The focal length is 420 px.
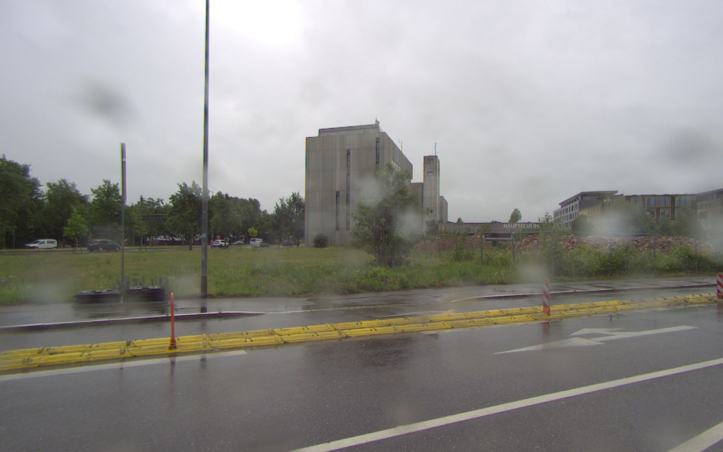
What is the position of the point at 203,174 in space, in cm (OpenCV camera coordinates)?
(-405, -126, 1064)

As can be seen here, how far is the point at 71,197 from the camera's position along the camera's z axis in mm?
71738

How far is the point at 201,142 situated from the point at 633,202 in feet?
247

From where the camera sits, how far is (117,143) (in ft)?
29.5

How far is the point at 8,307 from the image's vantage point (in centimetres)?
851

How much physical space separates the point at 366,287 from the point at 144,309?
20.1 feet

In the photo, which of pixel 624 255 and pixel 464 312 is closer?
pixel 464 312

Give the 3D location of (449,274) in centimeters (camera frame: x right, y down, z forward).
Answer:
(315, 169, 1500)

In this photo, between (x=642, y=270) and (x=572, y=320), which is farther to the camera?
(x=642, y=270)

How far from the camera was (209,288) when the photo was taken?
35.2ft

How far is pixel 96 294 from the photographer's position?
29.6 ft

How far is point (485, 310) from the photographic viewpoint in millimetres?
8889

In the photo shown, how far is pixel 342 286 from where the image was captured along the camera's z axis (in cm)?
1239

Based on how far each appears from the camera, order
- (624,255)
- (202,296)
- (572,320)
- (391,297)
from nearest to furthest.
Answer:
(572,320) → (202,296) → (391,297) → (624,255)

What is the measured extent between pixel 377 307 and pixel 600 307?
631 centimetres

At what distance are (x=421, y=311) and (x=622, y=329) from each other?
356 centimetres

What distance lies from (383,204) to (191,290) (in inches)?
483

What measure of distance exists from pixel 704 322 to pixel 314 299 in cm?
1123

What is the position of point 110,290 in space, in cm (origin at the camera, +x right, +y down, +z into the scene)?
(-559, 139, 916)

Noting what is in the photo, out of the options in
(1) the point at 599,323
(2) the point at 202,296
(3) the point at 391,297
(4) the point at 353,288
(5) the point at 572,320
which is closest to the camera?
(1) the point at 599,323

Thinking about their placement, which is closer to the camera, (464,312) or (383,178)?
(464,312)

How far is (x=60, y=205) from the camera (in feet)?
234

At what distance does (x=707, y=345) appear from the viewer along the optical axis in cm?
1192
